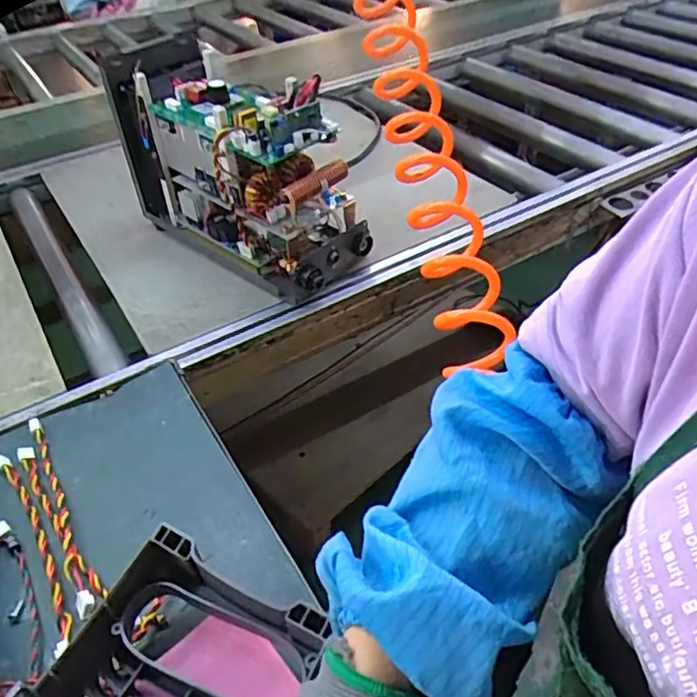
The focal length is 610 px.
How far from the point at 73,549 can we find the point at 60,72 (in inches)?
47.78

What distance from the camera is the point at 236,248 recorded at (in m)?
0.813

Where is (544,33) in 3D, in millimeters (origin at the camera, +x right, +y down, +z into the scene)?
(513, -825, 1589)

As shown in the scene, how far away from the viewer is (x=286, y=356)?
0.799 meters

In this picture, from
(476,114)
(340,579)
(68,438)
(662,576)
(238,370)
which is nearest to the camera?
(662,576)

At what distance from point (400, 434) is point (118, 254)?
2.383ft

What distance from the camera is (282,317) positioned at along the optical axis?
76.1cm

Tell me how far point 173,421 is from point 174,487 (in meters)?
0.080

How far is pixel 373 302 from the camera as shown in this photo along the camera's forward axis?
2.672ft

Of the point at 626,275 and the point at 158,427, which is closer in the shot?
the point at 626,275

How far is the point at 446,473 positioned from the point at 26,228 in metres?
0.976

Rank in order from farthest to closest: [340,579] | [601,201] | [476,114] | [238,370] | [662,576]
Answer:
[476,114] > [601,201] > [238,370] > [340,579] > [662,576]

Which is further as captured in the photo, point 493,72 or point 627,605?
point 493,72

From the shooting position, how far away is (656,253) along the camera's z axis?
260 mm

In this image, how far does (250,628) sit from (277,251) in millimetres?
492

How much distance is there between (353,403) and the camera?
150.5cm

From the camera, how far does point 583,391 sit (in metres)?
0.294

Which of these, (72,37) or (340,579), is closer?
(340,579)

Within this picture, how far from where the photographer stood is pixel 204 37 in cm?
150.8

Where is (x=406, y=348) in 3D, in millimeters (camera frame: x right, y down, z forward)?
(146, -1, 1539)

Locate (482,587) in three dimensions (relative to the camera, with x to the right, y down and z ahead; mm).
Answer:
(62, 110, 281)

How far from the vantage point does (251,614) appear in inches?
17.14

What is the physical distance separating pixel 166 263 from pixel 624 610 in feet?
2.376
